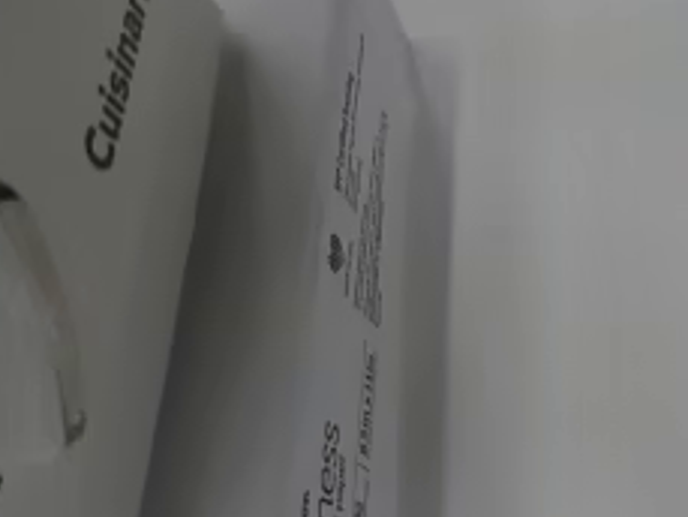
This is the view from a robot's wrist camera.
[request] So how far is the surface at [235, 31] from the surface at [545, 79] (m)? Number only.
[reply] 0.085
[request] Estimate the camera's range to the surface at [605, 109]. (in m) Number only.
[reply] 0.234
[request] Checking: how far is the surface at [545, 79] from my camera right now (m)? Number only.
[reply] 0.245
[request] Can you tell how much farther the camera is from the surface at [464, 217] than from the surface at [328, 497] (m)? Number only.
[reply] 0.061
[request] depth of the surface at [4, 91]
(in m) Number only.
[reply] 0.146
